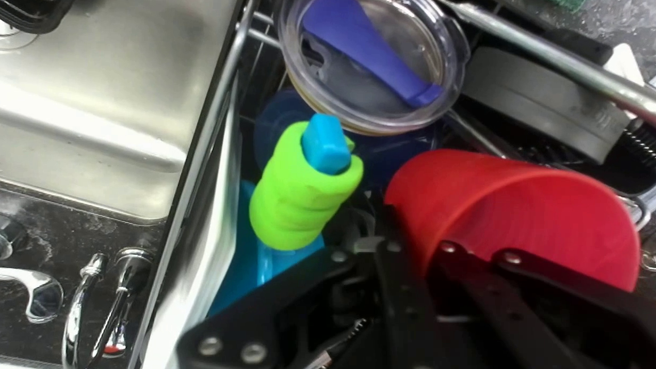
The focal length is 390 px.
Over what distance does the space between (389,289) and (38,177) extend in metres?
0.478

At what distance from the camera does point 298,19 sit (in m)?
0.174

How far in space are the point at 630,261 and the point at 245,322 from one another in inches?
5.70

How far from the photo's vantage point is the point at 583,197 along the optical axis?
15.1cm

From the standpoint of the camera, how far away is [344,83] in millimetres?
173

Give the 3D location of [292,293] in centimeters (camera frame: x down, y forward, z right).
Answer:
(2.8, 10.2, -0.9)

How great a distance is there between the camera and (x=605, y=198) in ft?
0.475

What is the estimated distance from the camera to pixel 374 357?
83 mm

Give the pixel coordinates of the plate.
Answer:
[195, 282]

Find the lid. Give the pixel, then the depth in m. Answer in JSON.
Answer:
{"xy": [373, 70], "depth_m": 0.172}

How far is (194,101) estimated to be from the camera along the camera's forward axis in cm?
50.2

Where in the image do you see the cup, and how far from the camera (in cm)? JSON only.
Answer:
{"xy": [511, 213], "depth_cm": 18.0}

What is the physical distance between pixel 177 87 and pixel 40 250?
247mm

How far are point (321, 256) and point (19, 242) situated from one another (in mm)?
465

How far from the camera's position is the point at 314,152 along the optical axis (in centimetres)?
14.9

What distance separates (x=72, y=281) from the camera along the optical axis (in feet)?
1.558

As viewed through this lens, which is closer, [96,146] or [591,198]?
[591,198]

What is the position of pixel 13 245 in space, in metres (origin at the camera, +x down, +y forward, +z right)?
(0.067, 0.431, -0.344)

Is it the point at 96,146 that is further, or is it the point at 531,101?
the point at 96,146

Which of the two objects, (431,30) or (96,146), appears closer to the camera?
(431,30)
